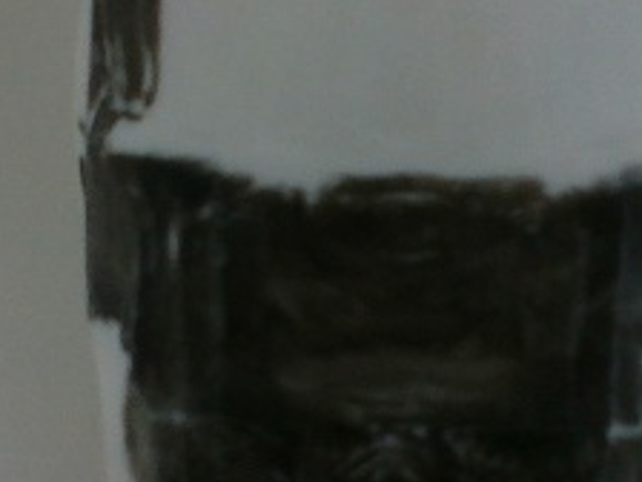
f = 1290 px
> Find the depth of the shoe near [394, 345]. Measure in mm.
It's 85 mm away.
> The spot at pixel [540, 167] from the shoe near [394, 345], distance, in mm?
About 15 mm, straight-line.
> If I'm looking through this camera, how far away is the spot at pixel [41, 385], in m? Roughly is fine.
I'd estimate 0.15 m.
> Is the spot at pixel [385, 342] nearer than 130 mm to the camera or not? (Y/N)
Y
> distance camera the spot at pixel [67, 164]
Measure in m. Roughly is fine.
It's about 0.15 m away.
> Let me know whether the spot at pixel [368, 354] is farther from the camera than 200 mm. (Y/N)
N
